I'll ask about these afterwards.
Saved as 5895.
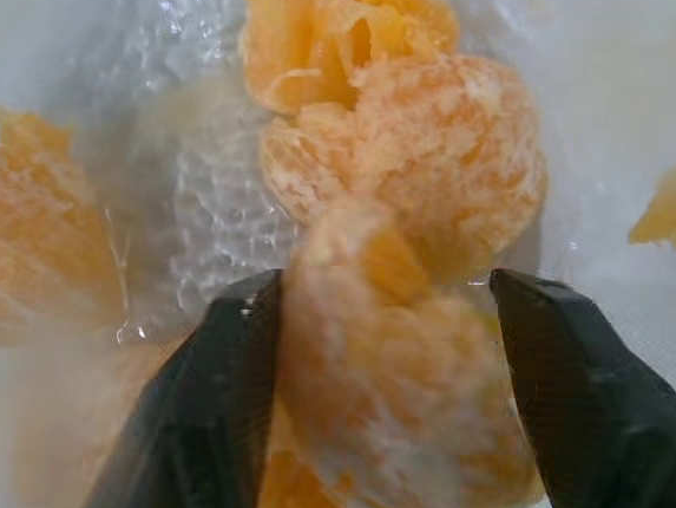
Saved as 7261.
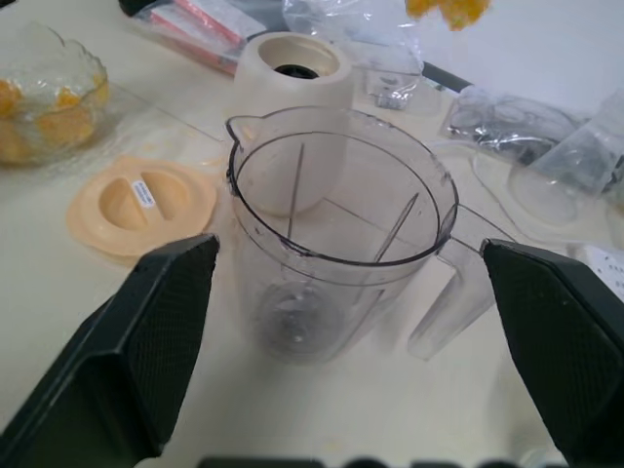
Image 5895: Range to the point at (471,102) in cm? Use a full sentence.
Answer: The picture puts the point at (471,102) at a depth of 9.3 cm.
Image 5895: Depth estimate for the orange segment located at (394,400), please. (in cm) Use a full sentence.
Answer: The scene depth at the orange segment located at (394,400) is 7.6 cm.
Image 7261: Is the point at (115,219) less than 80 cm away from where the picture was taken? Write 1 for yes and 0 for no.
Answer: 1
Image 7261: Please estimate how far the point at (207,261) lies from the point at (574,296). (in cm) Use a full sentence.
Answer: Taking depth into account, the point at (207,261) and the point at (574,296) are 7.6 cm apart.
